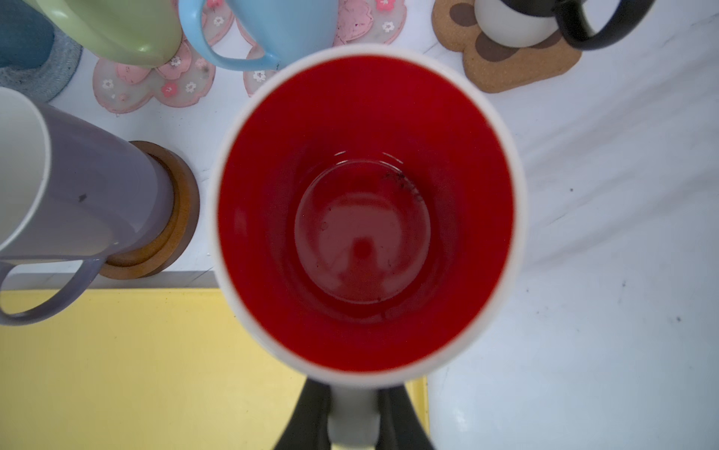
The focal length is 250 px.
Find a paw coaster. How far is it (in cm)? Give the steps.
Position in the image: (506, 66)
Edge pixels: (433, 28), (558, 75)
Apparent size = sqrt((558 - 433)^2 + (75 - 28)^2) = 134 px
Physical size ≈ 10.5 cm
Depth = focal length * physical size / apparent size = 250 * 10.5 / 134 = 19.6 cm
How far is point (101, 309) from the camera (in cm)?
20.9
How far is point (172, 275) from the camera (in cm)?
20.9
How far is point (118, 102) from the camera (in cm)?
23.5
